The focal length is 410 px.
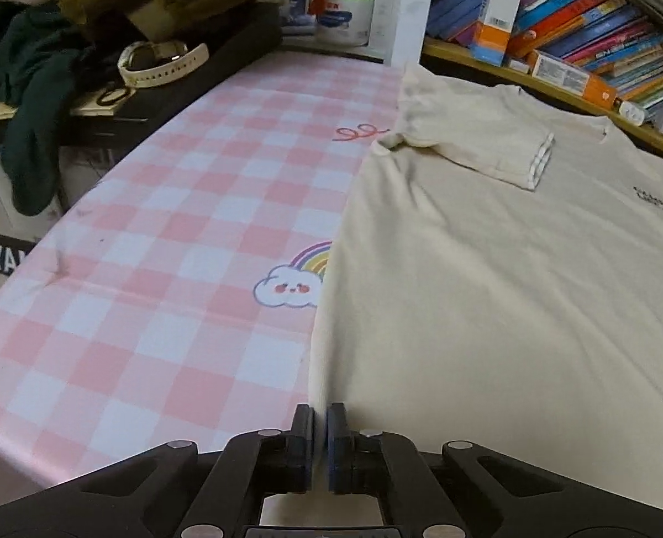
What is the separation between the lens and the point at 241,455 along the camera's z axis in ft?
0.281

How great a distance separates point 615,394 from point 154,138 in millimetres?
385

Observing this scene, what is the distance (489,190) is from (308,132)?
0.521 ft

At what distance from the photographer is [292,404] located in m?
0.167

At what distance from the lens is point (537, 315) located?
218mm

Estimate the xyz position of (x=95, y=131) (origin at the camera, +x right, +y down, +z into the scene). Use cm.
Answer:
(-23.4, -14.5, 35.0)

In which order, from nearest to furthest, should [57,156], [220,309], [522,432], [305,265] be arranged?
[522,432] < [220,309] < [305,265] < [57,156]

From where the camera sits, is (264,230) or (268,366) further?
(264,230)

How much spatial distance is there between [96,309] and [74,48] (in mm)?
344

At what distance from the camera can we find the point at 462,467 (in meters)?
0.079

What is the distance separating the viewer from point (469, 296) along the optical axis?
0.222 metres

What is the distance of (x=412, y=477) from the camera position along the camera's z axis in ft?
0.252

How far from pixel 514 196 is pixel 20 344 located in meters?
0.355

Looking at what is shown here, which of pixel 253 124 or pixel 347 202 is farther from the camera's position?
pixel 253 124

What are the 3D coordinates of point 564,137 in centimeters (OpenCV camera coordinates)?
(29.2, -17.4, 44.5)

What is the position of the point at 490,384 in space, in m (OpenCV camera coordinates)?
(0.077, 0.054, 0.182)

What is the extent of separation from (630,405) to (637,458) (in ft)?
0.108

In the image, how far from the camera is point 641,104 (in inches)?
20.24

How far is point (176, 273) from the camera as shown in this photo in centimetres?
21.2

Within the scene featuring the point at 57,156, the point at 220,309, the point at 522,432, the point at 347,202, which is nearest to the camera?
the point at 522,432

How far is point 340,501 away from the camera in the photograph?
0.130 metres

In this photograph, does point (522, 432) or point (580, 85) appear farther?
point (580, 85)

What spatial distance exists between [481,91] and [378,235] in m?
0.368
